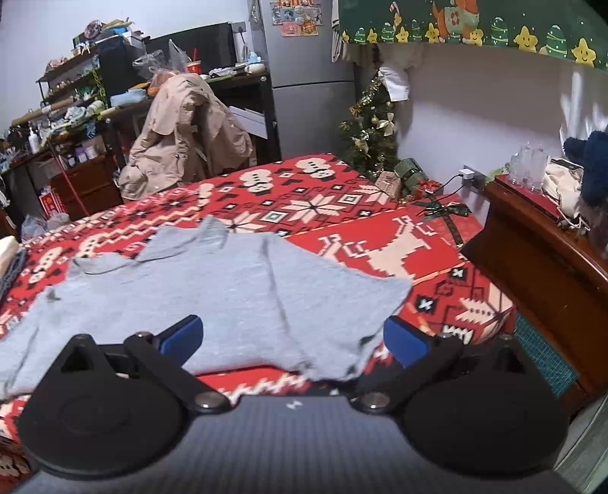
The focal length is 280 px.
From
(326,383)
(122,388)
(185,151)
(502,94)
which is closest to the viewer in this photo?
(122,388)

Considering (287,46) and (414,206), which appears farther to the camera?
(287,46)

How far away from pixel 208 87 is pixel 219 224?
928 millimetres

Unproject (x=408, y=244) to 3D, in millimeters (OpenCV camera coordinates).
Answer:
(149, -6, 344)

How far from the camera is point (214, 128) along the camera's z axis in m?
1.040

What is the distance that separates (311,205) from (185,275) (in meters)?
0.233

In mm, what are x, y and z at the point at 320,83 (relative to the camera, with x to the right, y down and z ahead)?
(158, -962, 1437)

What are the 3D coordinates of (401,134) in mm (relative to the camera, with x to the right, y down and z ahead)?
(584, -619, 1360)

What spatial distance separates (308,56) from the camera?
1326 millimetres

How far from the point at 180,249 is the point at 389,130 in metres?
1.317

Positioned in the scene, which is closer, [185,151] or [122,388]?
[122,388]

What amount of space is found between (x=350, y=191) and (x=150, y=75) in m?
1.577

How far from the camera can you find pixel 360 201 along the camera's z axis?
17.68 inches

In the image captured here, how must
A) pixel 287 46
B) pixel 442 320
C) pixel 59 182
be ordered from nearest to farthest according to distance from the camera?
pixel 442 320 → pixel 287 46 → pixel 59 182

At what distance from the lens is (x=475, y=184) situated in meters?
0.907

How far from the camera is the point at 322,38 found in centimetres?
127.2

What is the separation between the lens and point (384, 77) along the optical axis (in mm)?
1112

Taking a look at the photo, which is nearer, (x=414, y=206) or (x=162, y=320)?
(x=162, y=320)

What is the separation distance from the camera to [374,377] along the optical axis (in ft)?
0.680

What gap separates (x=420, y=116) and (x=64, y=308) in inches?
57.38

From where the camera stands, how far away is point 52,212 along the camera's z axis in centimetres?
153.2

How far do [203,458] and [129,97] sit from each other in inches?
69.13

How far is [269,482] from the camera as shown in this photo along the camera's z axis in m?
0.034
